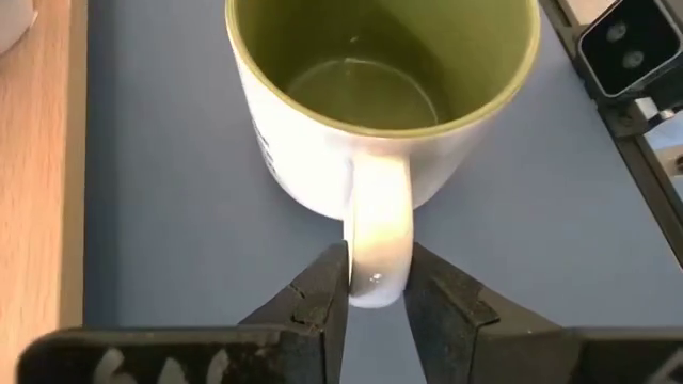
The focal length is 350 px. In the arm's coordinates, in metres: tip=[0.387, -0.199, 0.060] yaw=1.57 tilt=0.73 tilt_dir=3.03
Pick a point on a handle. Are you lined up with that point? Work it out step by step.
Handle: at (378, 220)
Going straight down, the gripper lands at: (376, 255)
Gap right in the picture ~ -0.004 m
Gap up in the picture ~ 0.003 m
Picture right, in the arm's axes = (cos(yaw), sin(yaw)) = (cos(1.57), sin(1.57)) = (0.001, 1.000)
Picture up, in the arm's axes = (-sin(yaw), cos(yaw)) = (-1.000, 0.001)
Move = gap right * picture right + gap up * picture up = -0.004 * (0.001, 1.000) + 0.003 * (-1.000, 0.001) = (-0.003, -0.004) m
Target = tip + move = (0.387, -0.199) + (-0.003, -0.004) = (0.384, -0.203) m
Distance to move = sqrt((-0.003)**2 + (-0.004)**2) = 0.005 m
Lined up (within 0.02 m)? 0.005 < 0.02, so yes
